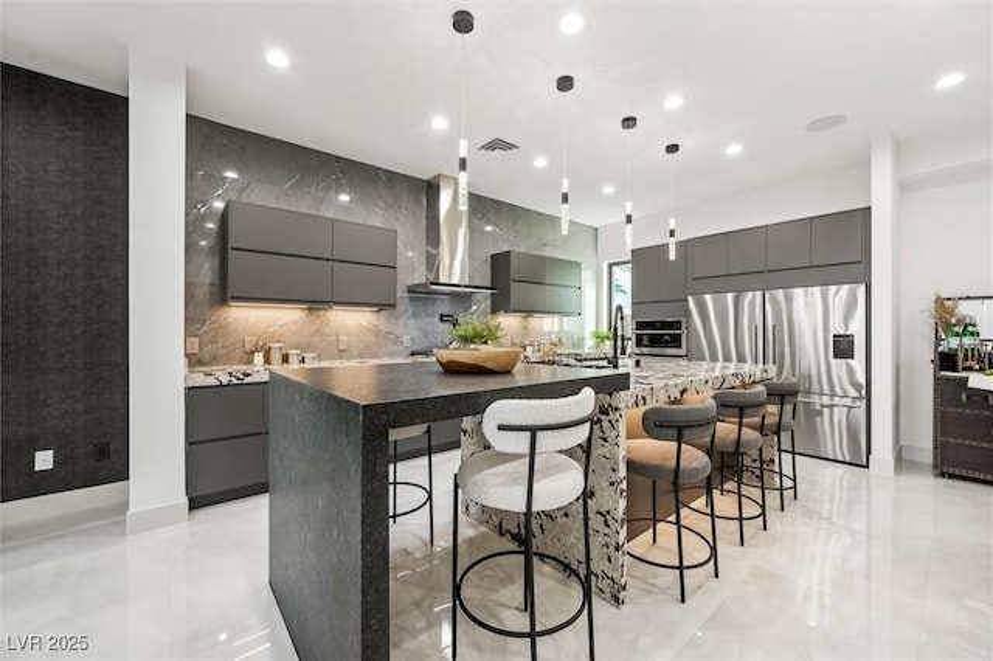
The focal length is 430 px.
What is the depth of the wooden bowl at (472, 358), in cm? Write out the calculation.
Edges: (434, 359), (521, 359)
Physical size ≈ 36.5 cm
Size in the image = 521 − 434 = 87 px
Depth = focal length × physical size ÷ size in the image = 430 × 36.5 ÷ 87 = 180.4 cm
